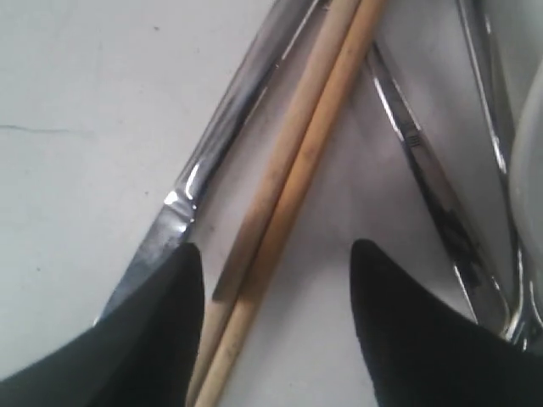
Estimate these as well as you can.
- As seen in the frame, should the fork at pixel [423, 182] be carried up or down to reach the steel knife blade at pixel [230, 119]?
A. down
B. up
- B
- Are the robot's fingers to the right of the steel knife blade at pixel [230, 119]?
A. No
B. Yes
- B
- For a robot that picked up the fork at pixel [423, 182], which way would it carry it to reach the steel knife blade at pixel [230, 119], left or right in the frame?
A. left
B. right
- A
